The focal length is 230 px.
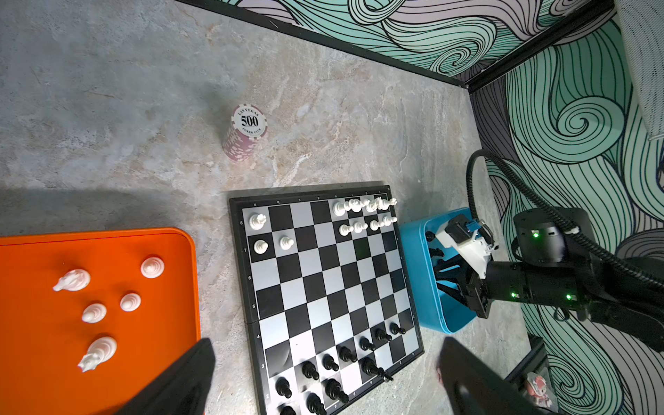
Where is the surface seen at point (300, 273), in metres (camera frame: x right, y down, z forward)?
(-0.043, 0.084, 0.314)

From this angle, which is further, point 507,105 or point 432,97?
point 507,105

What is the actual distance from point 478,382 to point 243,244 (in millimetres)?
261

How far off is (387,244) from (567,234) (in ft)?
0.739

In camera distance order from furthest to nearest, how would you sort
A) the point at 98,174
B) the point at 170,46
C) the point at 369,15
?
the point at 369,15 > the point at 170,46 > the point at 98,174

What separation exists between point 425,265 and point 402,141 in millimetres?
248

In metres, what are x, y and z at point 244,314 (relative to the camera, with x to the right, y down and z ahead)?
(-0.106, 0.121, 0.277)

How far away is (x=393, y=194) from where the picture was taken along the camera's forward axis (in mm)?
462

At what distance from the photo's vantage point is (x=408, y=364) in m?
0.382

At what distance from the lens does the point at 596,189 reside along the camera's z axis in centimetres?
57.3

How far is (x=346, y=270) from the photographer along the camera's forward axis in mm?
352

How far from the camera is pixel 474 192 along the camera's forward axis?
2.041ft

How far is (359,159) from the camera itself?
432 mm

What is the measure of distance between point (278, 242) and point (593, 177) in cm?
75.3

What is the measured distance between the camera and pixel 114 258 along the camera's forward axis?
0.228 meters

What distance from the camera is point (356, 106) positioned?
45.4 centimetres

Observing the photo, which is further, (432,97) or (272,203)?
(432,97)

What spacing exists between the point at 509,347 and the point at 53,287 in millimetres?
823

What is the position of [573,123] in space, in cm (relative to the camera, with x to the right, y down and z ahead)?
(59.5, -19.3, 59.7)

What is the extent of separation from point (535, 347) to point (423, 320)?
0.485 metres

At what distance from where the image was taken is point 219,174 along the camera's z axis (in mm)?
299

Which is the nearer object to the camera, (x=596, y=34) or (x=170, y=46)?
(x=170, y=46)

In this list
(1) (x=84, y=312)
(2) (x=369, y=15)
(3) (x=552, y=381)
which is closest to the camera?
(1) (x=84, y=312)
